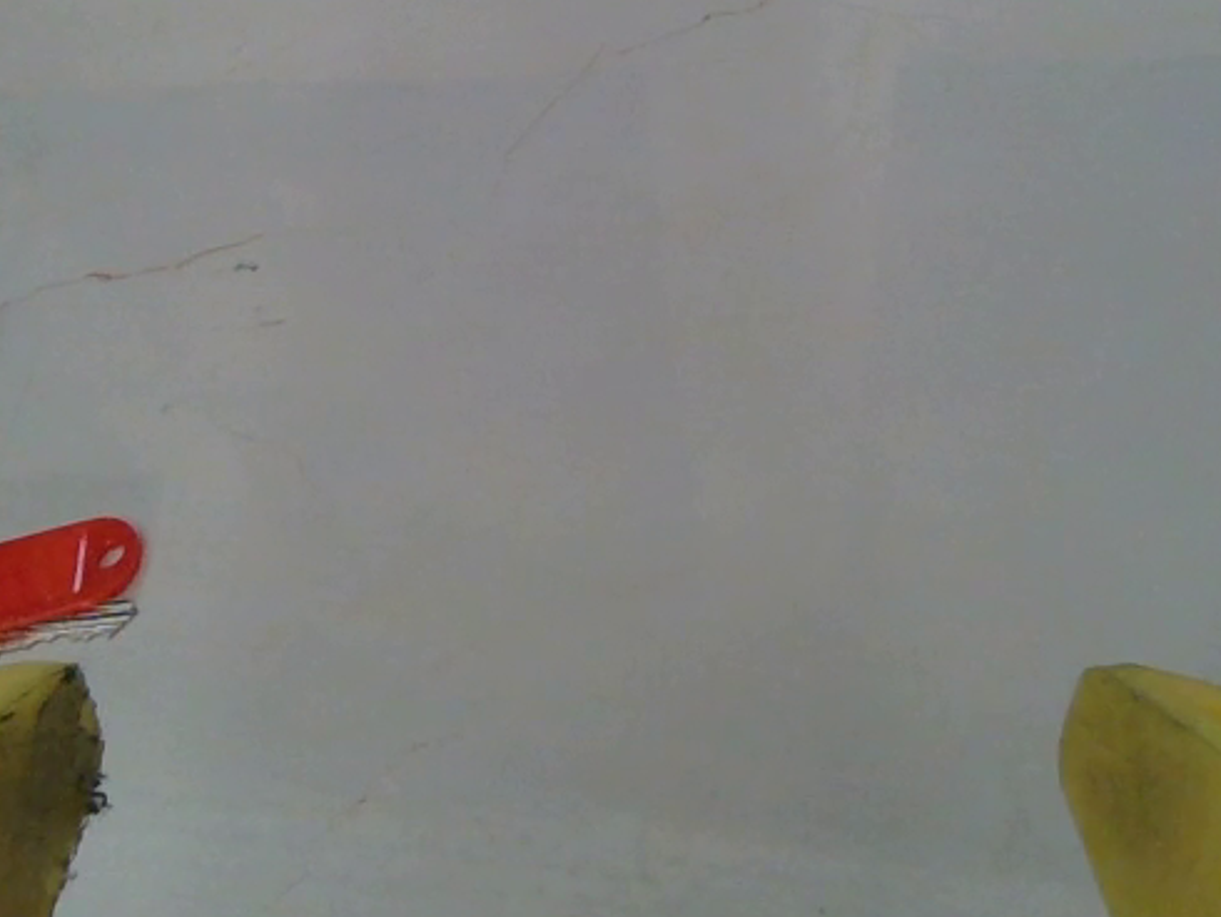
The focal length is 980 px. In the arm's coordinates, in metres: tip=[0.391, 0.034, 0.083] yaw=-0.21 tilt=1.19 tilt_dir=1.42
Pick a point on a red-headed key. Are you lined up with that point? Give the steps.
Red-headed key: pixel (21, 589)
Spot straight below the gripper: (637, 891)
Offset right in the image ≈ -0.121 m
Offset up in the image ≈ 0.056 m
Image right, in the arm's axes = (cos(yaw), sin(yaw)) = (cos(-0.21), sin(-0.21)) = (0.978, -0.208)
Image up, in the arm's axes = (-sin(yaw), cos(yaw)) = (0.208, 0.978)
Move = offset right · image right + offset up · image up = -0.121 · (0.978, -0.208) + 0.056 · (0.208, 0.978) = (-0.107, 0.080) m
Goal = tip + move = (0.391, 0.034) + (-0.107, 0.080) = (0.284, 0.114) m
Distance to move = √((-0.107)² + 0.080²) = 0.134 m
Lined up (within 0.02 m)? 0.134 ≥ 0.02, so no
